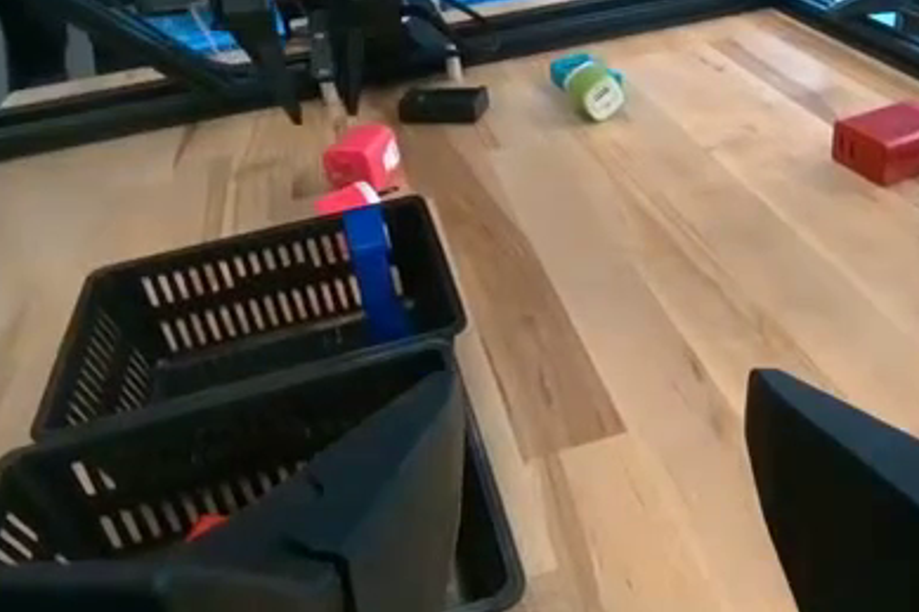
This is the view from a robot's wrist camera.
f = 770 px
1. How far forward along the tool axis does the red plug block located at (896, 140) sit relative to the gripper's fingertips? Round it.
0.33 metres ahead.
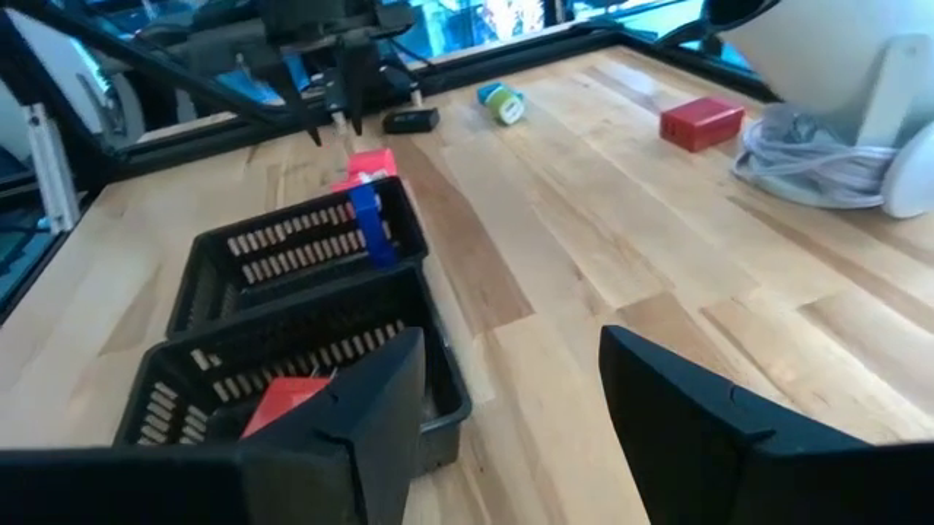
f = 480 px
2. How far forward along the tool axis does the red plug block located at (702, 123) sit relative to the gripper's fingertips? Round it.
0.32 metres ahead.
